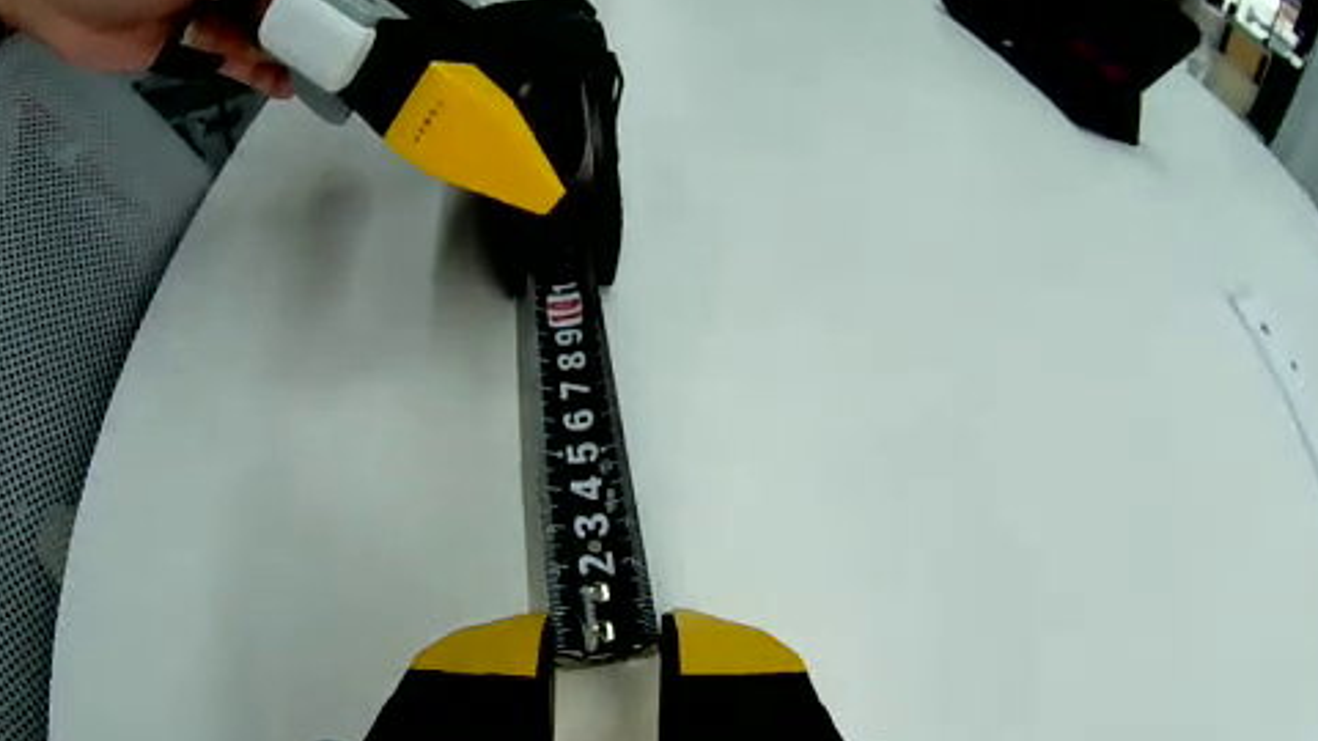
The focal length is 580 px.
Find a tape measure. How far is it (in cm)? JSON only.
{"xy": [597, 574], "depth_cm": 11.7}
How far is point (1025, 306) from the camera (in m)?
0.195
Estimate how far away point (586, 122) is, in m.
0.165
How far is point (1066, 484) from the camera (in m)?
0.146
